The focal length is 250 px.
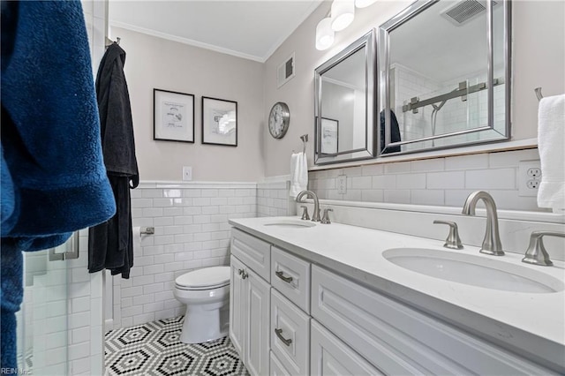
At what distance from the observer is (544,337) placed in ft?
1.14

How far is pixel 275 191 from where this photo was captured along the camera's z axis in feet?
7.02

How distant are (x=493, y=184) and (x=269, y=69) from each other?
2.18m

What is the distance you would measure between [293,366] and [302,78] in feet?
6.08

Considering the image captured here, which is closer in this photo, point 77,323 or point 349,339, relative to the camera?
point 349,339

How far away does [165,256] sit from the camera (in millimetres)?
2109

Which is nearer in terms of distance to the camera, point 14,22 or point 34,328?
point 14,22

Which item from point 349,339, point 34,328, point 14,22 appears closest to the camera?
point 14,22

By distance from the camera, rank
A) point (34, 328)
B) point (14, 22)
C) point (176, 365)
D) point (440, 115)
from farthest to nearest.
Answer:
point (176, 365) > point (440, 115) > point (34, 328) > point (14, 22)

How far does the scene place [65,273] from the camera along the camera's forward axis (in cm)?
102

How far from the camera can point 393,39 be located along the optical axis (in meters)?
1.22

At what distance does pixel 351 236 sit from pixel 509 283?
1.68 ft

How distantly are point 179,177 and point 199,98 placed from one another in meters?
0.76

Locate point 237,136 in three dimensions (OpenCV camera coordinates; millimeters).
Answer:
(-454, -516, 2473)

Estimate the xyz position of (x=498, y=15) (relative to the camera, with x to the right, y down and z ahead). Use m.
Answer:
(0.74, -0.60, 0.85)

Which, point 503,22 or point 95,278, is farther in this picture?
point 95,278

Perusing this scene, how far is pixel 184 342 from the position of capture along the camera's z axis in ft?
5.77

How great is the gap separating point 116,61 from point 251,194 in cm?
156

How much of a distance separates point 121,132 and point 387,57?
1.34 metres

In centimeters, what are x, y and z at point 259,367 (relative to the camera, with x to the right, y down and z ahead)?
(-11, 87, 120)

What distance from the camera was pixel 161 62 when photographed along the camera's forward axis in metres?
2.17

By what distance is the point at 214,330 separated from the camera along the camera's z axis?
5.96ft

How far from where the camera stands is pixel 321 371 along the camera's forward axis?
79 cm
